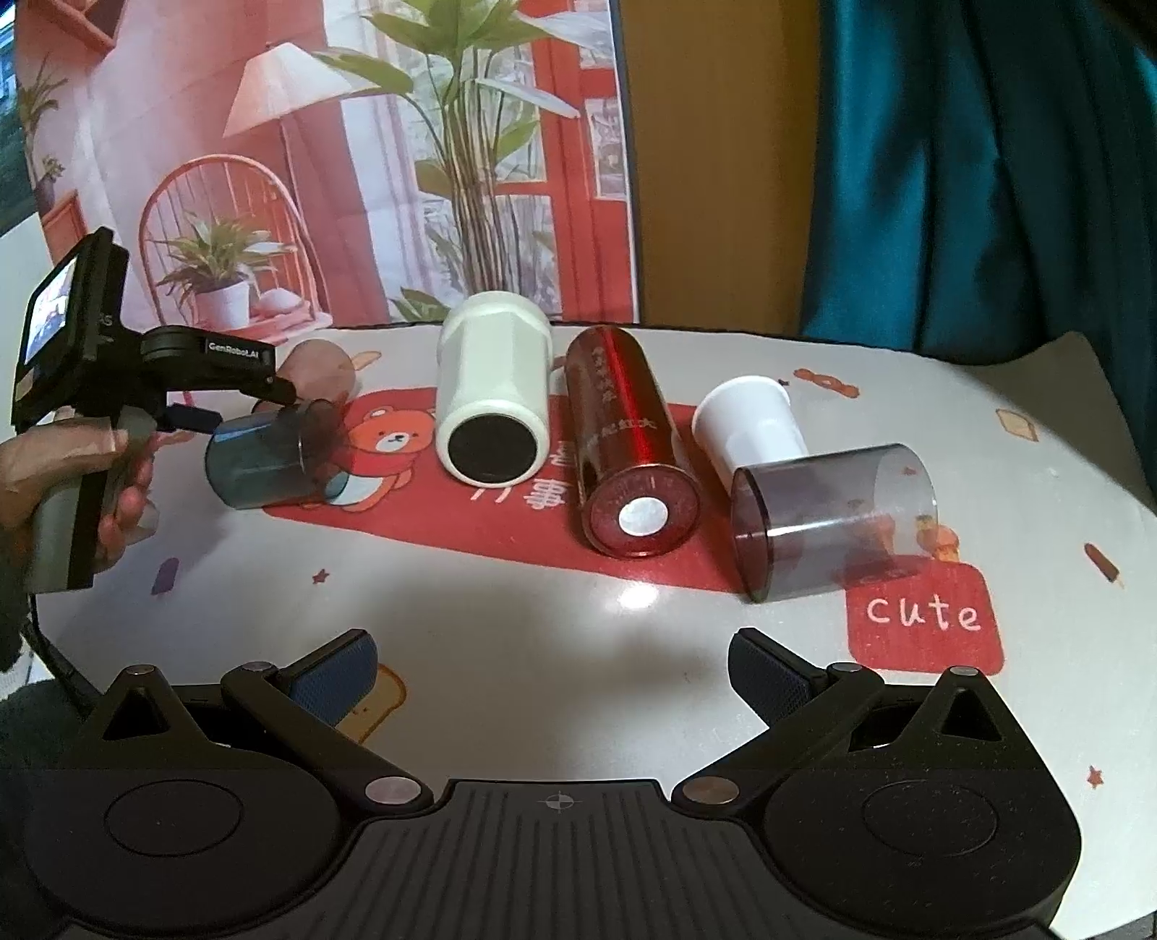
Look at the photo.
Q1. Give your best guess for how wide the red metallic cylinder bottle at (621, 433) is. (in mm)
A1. Best guess: 58 mm.

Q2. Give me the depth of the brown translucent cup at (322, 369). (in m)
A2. The camera is 0.406 m from the brown translucent cup at (322, 369).

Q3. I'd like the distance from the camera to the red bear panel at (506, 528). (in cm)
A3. Maybe 31.6 cm.

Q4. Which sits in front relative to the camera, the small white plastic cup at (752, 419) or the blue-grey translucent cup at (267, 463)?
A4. The small white plastic cup, by the look of it.

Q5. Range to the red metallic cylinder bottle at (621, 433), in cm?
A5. Depth: 27.8 cm.

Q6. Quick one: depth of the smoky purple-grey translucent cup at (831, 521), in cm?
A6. 21.7 cm.

